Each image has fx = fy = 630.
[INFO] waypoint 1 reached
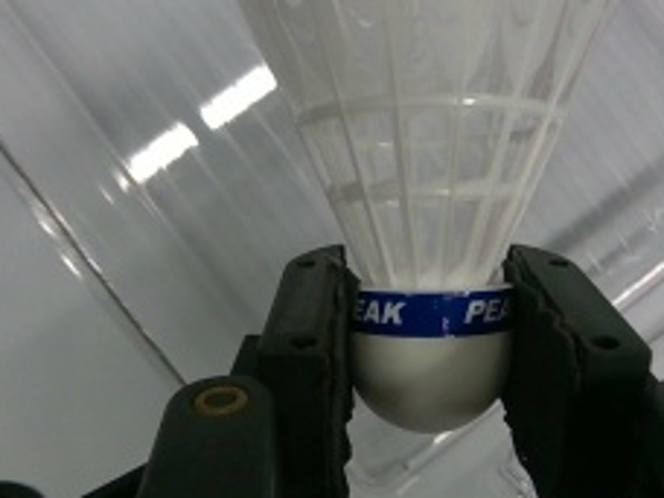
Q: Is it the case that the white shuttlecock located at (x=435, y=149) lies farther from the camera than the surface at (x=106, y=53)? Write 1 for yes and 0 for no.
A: 0
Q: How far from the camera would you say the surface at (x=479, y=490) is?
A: approx. 6.8 in
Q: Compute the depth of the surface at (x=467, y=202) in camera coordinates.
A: approx. 3.3 in
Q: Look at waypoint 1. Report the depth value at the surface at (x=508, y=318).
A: approx. 3.6 in
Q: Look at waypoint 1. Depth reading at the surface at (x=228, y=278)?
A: approx. 7.0 in
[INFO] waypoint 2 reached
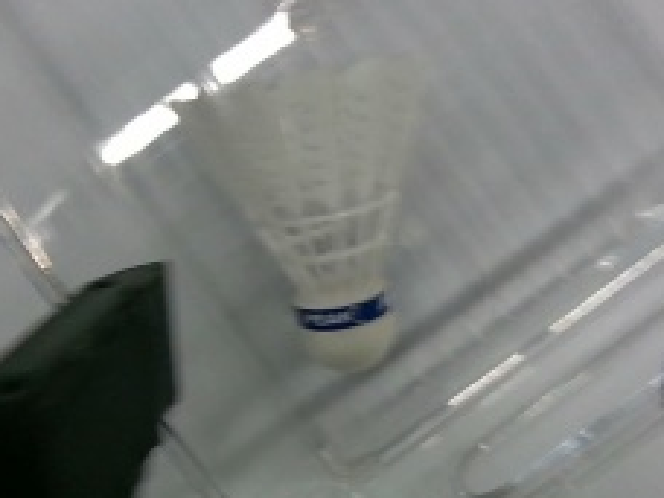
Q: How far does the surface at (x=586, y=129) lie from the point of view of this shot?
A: approx. 7.2 in
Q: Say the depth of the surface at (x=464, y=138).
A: approx. 7.2 in
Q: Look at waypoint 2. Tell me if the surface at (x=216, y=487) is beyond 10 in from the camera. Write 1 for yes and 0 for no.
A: 0
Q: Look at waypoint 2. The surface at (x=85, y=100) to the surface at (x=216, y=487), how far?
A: approx. 4.7 in
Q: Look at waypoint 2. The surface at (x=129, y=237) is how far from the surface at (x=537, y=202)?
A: approx. 4.7 in
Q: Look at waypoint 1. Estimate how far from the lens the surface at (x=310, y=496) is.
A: approx. 3.1 in
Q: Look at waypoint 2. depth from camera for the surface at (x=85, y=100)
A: approx. 7.5 in
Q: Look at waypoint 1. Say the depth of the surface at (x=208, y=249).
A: approx. 7.0 in
